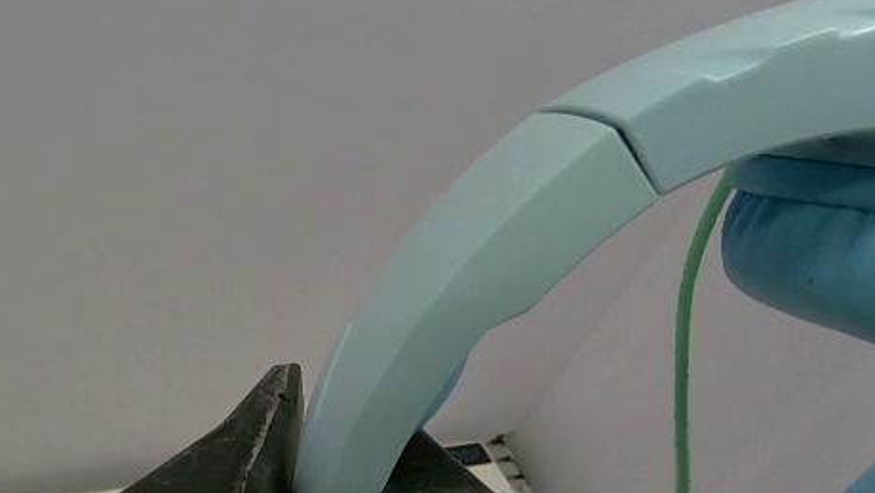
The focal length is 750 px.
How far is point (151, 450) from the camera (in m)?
0.73
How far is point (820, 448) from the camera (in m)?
0.71
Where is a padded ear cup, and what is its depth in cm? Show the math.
Position in the image: (866, 254)
Opposite edges: (849, 332), (868, 168)
Size in the image = √((868 − 849)² + (332 − 168)²) = 165 px
Physical size ≈ 2.2 cm
Depth = focal length × physical size ÷ size in the image = 750 × 2.2 ÷ 165 = 10.0 cm
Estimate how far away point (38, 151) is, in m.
0.48
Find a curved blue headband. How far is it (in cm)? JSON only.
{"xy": [803, 77], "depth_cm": 7.7}
